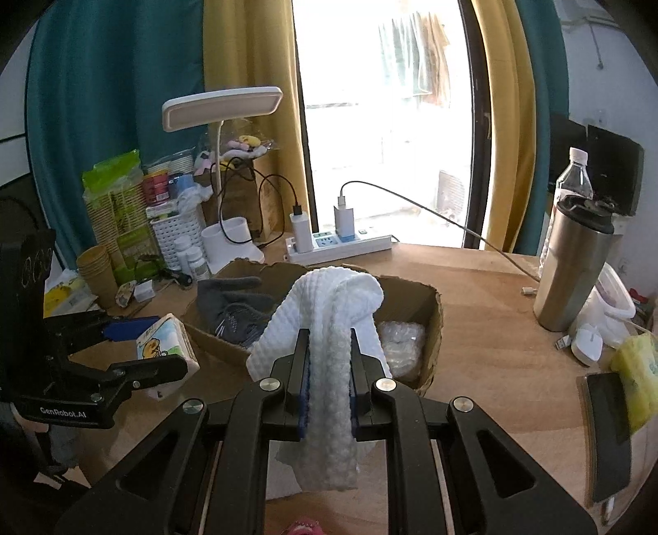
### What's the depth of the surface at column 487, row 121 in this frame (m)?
About 0.792 m.

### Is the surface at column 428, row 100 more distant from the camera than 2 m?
No.

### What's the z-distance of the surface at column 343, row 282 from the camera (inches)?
4.5 in or so.

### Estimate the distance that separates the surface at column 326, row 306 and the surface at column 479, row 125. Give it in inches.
Straight line: 46.2 in.

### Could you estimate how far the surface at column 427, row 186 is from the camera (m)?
1.620 m.

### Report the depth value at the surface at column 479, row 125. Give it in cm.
It's about 82.2 cm away.

